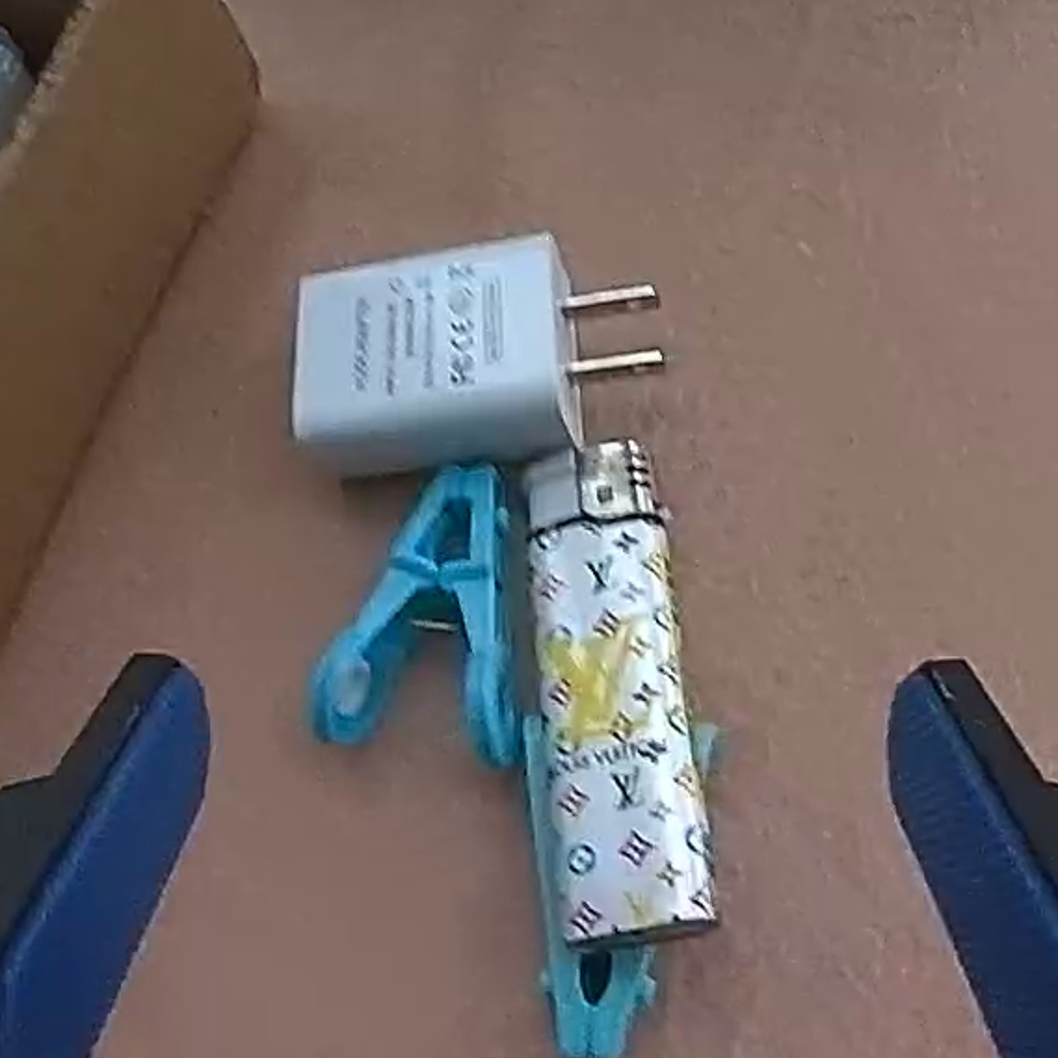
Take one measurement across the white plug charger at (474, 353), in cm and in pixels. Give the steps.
Real size: about 3.7 cm
Edge pixels: (463, 247), (485, 460)
Size in the image = sqrt((485 - 463)^2 + (460 - 247)^2) = 214 px
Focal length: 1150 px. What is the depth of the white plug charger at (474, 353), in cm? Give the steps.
Depth = focal length * real size / size in the image = 1150 * 3.7 / 214 = 19.9 cm
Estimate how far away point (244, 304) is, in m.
0.234
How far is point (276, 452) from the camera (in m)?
0.217
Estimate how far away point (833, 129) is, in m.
0.224
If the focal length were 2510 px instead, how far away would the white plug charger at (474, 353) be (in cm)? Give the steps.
Depth = focal length * real size / size in the image = 2510 * 3.7 / 214 = 43.4 cm
